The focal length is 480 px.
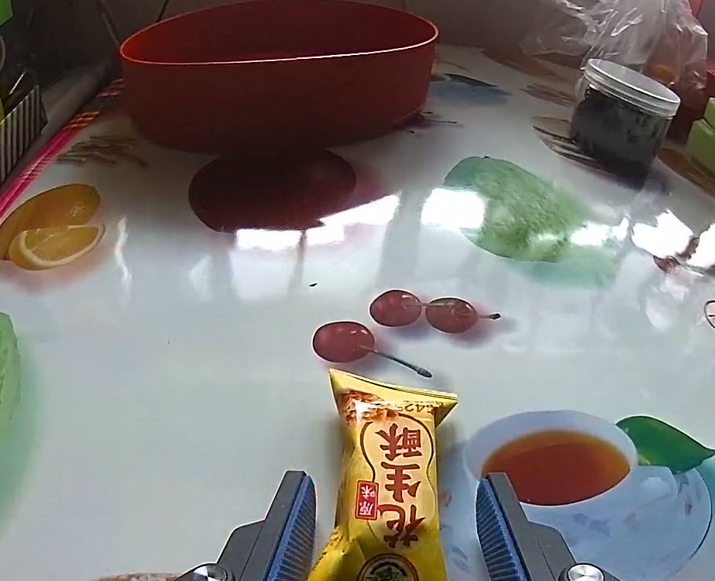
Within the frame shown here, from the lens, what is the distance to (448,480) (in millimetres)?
127

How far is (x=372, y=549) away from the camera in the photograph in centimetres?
9.4

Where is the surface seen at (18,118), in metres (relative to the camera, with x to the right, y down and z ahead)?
(-0.249, -0.137, 0.269)

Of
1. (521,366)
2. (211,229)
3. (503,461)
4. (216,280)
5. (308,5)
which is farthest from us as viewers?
(308,5)

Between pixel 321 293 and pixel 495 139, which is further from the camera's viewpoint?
pixel 495 139

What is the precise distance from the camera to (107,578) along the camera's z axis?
0.099 m

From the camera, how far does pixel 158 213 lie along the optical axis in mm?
211

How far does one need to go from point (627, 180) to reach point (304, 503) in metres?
0.282

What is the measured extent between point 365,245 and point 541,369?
0.087 meters

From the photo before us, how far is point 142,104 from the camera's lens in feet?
0.805

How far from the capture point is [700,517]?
0.377 ft

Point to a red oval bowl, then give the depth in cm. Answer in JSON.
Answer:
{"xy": [280, 70], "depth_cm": 21.7}

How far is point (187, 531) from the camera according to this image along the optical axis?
0.112 meters

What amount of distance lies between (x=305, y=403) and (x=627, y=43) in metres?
0.377

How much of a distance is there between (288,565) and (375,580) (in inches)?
0.85

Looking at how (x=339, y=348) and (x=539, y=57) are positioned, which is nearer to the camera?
(x=339, y=348)

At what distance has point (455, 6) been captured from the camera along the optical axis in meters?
0.443

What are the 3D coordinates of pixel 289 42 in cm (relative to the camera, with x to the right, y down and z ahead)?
(-6.1, -21.7, 37.3)
